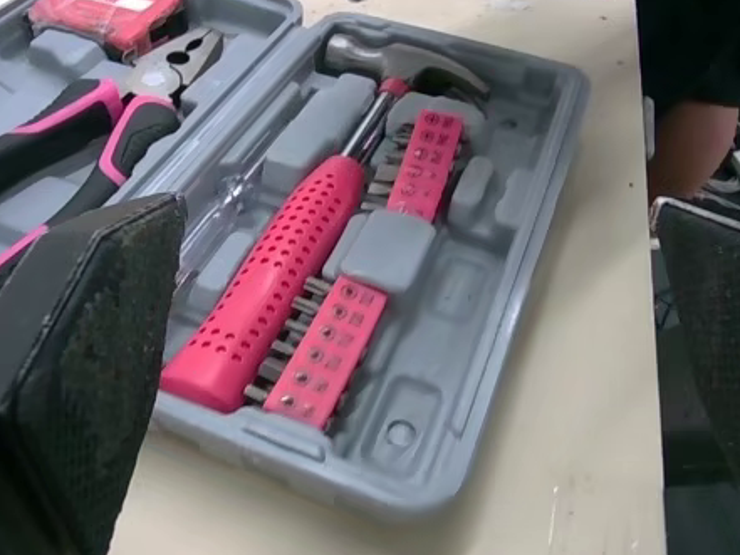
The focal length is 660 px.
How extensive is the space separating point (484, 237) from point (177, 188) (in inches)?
3.96

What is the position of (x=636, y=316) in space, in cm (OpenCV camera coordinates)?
(9.2, 1.3, 22.4)

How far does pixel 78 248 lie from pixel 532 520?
14.5 cm

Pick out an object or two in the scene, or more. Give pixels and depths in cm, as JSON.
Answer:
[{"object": "grey tool case", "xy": [430, 421], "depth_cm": 18.6}, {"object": "dotted pink hammer", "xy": [279, 275], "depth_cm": 19.4}, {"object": "open tool case", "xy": [514, 290], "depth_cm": 19.4}]

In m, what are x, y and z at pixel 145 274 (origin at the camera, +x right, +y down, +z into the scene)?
(-0.028, 0.000, 0.083)

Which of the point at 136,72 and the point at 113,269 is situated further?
the point at 136,72

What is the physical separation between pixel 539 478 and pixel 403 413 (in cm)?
4.2

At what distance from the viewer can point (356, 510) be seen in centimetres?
17.0

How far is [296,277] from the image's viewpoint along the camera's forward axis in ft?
0.643

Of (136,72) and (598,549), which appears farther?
(136,72)

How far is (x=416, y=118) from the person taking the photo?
0.793 ft

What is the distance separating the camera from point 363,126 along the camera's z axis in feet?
0.796

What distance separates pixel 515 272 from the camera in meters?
0.198

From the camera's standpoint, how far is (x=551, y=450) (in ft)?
0.620

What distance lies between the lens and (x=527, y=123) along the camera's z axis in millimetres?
262

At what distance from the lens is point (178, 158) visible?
22.2 cm

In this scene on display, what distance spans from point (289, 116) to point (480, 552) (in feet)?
0.556

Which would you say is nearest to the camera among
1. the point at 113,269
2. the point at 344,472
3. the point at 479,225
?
the point at 113,269
